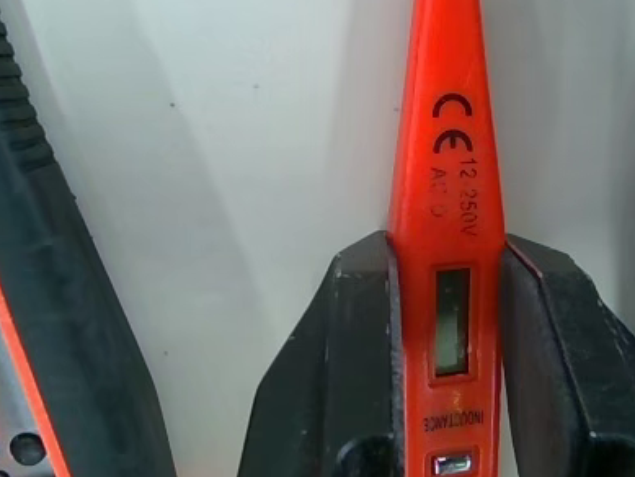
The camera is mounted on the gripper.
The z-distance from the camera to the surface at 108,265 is 10.1 centimetres.
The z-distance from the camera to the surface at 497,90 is 9.4 centimetres.
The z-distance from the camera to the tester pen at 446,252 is 8.9 centimetres.
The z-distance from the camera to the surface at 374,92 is 9.5 centimetres.
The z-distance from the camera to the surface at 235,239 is 10.1 centimetres.
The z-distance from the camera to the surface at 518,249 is 8.9 centimetres.
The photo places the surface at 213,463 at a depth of 11.2 centimetres.
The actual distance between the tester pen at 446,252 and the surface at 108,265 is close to 5.1 centimetres.
